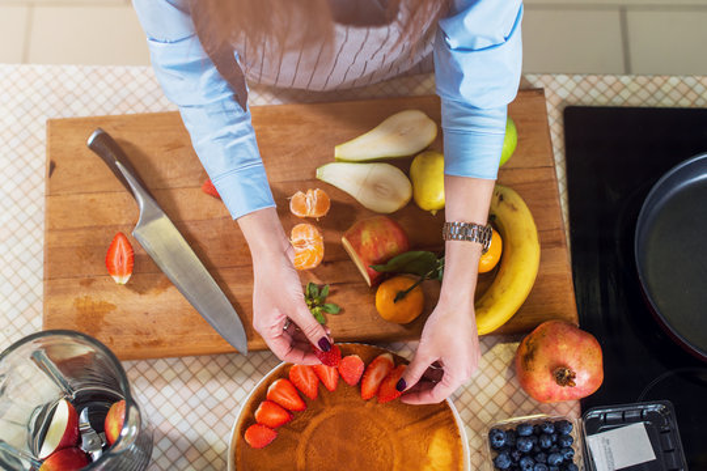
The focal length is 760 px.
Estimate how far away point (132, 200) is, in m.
0.916
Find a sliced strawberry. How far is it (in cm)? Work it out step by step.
Position in the image: (119, 259)
Opposite edges: (119, 233), (119, 283)
Size in the image = 283 - 233 = 50 px
True size ≈ 5.8 cm
Depth = focal length * true size / size in the image = 760 * 5.8 / 50 = 88.2 cm
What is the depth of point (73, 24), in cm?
115.8
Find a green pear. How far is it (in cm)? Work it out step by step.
Position in the image: (390, 138)
Opposite edges: (334, 157), (436, 123)
Size in the image = sqrt((436 - 334)^2 + (157 - 123)^2) = 108 px
True size ≈ 12.9 cm
Depth = focal length * true size / size in the image = 760 * 12.9 / 108 = 90.8 cm
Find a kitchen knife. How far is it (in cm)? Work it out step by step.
Position in the image: (170, 246)
Opposite edges: (94, 131), (244, 353)
Size in the image = sqrt((244 - 94)^2 + (353 - 131)^2) = 268 px
True size ≈ 31.2 cm
Depth = focal length * true size / size in the image = 760 * 31.2 / 268 = 88.5 cm
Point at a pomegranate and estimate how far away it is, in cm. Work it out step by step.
Position in the image: (559, 363)
Opposite edges: (516, 359), (602, 365)
Size in the image = sqrt((602 - 516)^2 + (365 - 359)^2) = 86 px
True size ≈ 9.6 cm
Depth = focal length * true size / size in the image = 760 * 9.6 / 86 = 84.8 cm
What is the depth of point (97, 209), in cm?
91.7
